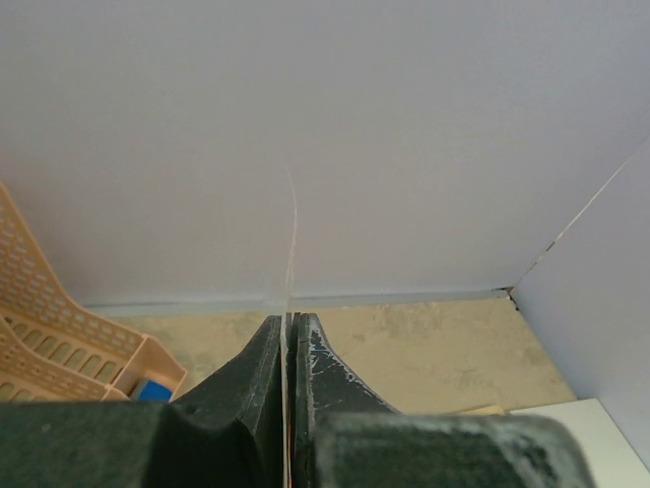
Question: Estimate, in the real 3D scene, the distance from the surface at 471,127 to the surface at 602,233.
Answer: 0.406 m.

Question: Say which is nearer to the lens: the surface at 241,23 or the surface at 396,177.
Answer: The surface at 241,23.

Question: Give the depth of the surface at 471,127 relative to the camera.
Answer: 0.653 m.

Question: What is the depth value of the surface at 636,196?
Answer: 0.793 m.

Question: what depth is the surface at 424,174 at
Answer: 0.696 m.

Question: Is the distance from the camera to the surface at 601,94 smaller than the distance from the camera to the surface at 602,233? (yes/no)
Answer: Yes.

